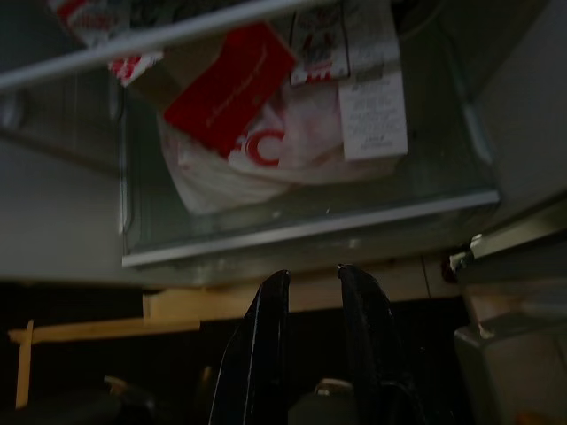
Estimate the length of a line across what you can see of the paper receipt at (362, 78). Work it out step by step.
Physical size ≈ 3.5 cm
Edges: (342, 81), (400, 75)
Apparent size = √((400 − 342)² + (81 − 75)²) = 58 px
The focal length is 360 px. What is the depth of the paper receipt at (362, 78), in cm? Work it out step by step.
Depth = focal length × physical size ÷ apparent size = 360 × 3.5 ÷ 58 = 21.7 cm
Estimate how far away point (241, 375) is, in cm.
6.9
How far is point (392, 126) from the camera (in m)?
0.217
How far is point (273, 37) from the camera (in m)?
0.208
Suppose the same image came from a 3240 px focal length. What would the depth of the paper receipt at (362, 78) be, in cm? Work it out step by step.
Depth = focal length × physical size ÷ apparent size = 3240 × 3.5 ÷ 58 = 195.5 cm
